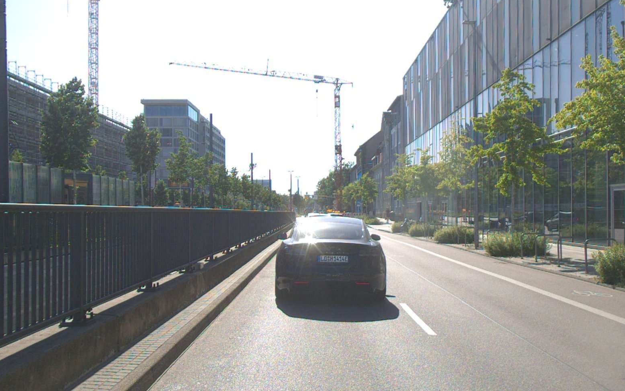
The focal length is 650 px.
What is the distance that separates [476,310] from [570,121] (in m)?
7.70

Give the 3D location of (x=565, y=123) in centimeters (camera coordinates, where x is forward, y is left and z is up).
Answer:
(1633, -639, 173)

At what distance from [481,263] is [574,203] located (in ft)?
32.6

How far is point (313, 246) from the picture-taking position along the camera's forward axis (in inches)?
414

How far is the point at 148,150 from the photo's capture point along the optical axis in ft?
112

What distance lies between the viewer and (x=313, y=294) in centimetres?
1037

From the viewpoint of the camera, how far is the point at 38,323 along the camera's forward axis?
4.83 m

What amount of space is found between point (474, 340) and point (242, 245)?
1148 cm

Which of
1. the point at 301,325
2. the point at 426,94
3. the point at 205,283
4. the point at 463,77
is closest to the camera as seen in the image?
the point at 301,325

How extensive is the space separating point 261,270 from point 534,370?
36.2 ft

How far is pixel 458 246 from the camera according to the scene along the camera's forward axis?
30271mm

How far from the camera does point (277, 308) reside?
408 inches

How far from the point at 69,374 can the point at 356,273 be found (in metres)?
6.03

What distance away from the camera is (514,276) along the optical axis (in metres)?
16.2

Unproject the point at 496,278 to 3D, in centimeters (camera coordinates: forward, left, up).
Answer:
(1577, -451, -193)

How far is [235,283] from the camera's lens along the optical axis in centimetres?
1256

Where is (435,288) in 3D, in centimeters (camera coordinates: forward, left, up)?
(1354, -258, -185)

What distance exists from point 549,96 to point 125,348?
93.0ft

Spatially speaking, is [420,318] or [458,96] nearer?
[420,318]

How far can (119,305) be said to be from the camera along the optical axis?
22.8 feet

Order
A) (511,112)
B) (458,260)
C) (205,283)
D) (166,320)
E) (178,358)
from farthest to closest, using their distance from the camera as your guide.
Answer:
(511,112), (458,260), (205,283), (166,320), (178,358)

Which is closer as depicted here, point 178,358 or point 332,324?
point 178,358

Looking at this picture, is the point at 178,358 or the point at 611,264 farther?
the point at 611,264
